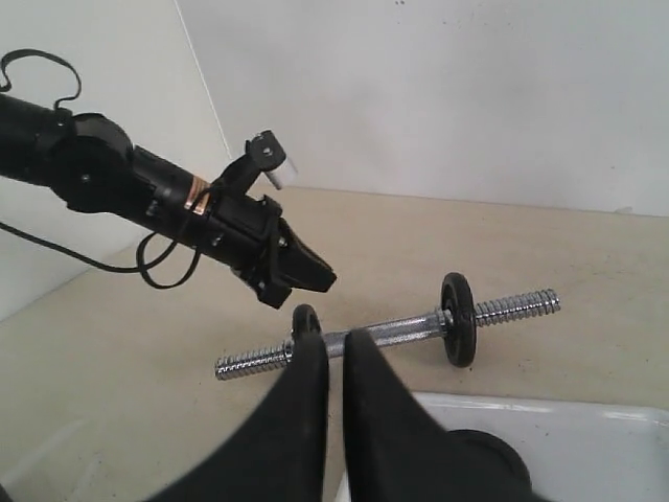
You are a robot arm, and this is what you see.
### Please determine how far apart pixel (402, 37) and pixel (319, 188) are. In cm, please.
Looks like 38.6 cm.

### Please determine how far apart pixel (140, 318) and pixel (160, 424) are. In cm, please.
Looks like 25.2 cm.

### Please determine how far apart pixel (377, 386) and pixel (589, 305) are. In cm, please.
Looks like 54.0 cm.

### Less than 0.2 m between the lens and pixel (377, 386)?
Yes

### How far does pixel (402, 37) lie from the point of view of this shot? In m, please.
I'd say 0.786 m.

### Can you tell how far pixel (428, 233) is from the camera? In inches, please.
I'd say 31.0 in.

